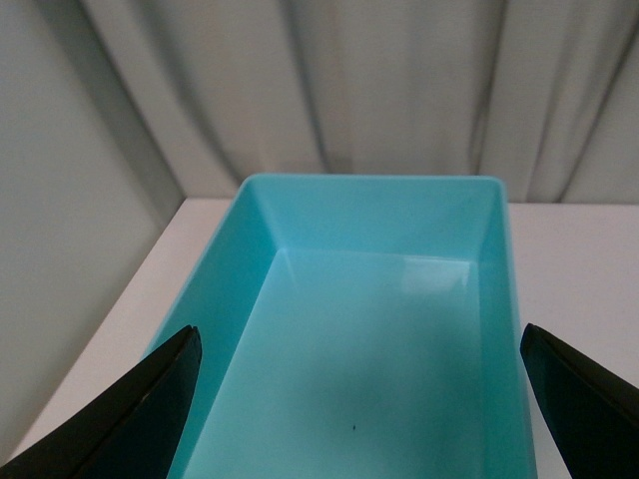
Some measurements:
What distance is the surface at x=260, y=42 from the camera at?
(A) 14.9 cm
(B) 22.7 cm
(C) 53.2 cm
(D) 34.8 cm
D
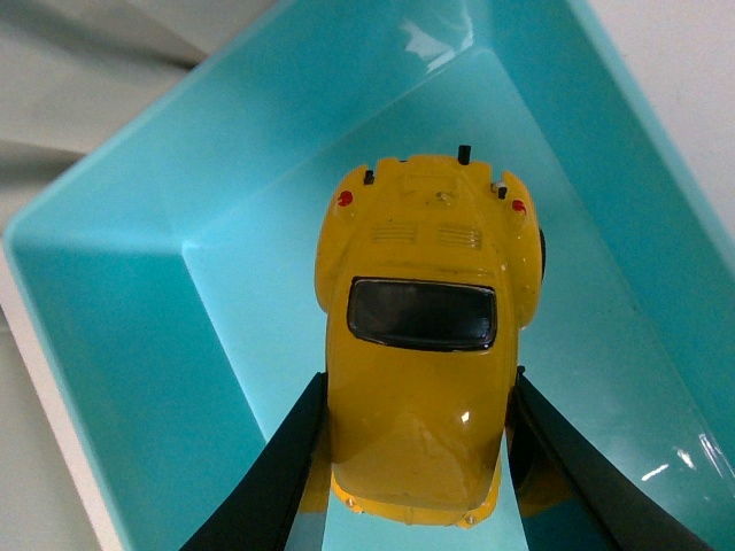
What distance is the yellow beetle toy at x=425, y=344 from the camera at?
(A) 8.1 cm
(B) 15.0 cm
A
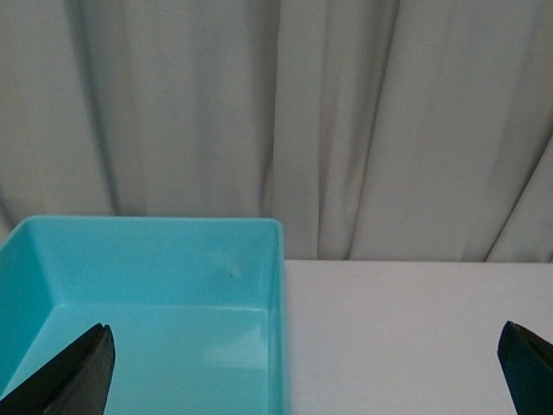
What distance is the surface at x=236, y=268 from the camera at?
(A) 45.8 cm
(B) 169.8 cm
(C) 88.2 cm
A
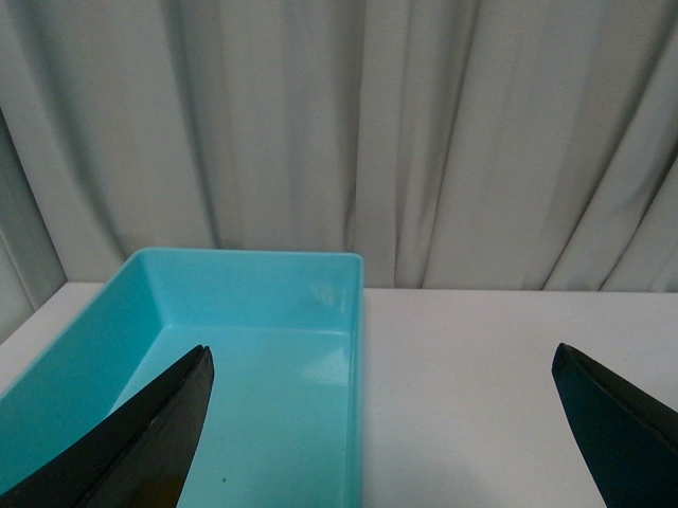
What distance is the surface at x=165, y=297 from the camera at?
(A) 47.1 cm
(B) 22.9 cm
A
